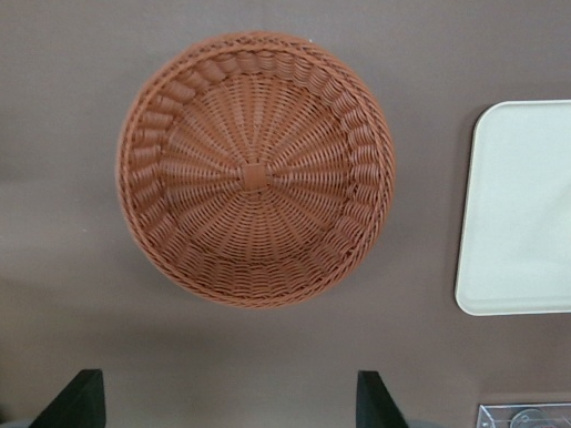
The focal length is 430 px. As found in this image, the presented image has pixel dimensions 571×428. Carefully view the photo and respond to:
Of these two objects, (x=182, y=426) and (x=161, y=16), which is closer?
(x=161, y=16)

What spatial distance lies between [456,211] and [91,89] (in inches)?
17.57

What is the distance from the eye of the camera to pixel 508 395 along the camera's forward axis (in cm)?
60.7

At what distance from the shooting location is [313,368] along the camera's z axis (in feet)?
1.902

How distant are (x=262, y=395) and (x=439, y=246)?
312 mm

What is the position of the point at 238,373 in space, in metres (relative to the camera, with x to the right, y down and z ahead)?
(-0.064, 0.219, 0.576)

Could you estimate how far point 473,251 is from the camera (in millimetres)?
545

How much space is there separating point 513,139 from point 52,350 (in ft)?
2.092

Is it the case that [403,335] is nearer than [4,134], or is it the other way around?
[4,134]

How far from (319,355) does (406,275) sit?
0.517 feet

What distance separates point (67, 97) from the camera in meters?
0.473

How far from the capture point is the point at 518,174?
1.716 ft

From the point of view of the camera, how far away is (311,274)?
19.69 inches

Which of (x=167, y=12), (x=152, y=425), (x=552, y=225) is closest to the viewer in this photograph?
(x=167, y=12)

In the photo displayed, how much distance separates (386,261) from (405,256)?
0.079 ft

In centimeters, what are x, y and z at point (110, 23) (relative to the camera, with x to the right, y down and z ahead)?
(-18.6, -20.1, 45.7)

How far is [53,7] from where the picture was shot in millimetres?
450

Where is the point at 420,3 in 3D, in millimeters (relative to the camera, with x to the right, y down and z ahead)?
(141, -220, 470)

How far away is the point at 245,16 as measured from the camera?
46.3 centimetres

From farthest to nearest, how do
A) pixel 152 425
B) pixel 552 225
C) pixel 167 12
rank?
pixel 152 425 → pixel 552 225 → pixel 167 12

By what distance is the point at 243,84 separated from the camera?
0.469 metres

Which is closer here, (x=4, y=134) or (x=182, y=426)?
(x=4, y=134)

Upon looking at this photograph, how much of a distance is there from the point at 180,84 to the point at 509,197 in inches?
15.86
